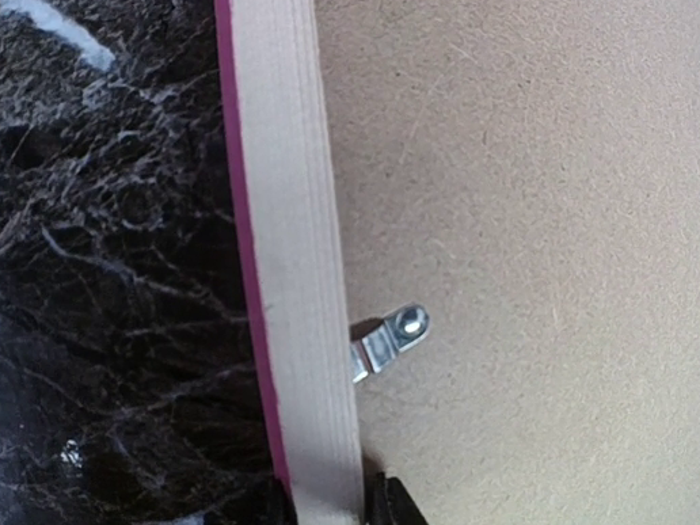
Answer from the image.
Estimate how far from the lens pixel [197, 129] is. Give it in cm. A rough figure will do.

I'd estimate 8 cm.

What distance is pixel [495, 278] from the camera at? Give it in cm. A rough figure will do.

Looks like 11 cm.

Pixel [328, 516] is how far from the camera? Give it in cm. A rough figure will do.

Roughly 9 cm from the viewpoint.

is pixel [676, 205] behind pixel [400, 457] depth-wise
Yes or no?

yes

